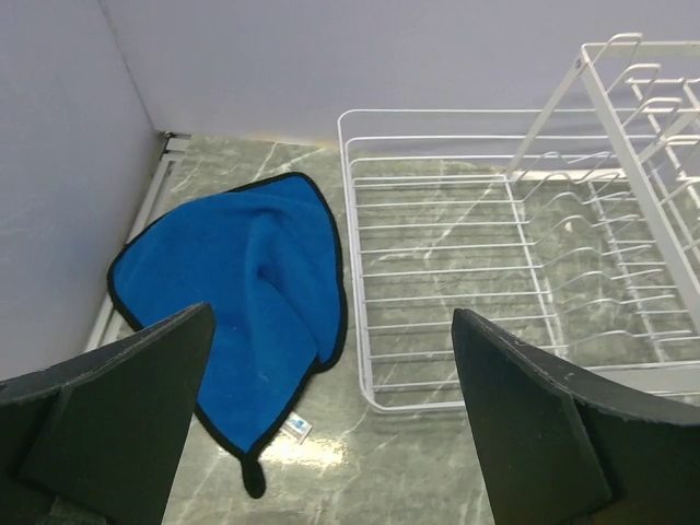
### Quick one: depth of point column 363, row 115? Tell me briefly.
Roughly 54.0 centimetres.

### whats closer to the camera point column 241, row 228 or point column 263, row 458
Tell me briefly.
point column 263, row 458

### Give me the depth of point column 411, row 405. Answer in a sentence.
That's 42.1 centimetres.

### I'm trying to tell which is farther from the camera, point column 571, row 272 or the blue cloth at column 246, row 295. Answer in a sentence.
I think point column 571, row 272.

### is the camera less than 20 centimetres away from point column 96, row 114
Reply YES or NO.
NO

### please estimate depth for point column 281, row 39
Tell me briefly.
Roughly 46.5 centimetres.

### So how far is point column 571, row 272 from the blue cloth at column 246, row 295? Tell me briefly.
roughly 37.3 centimetres

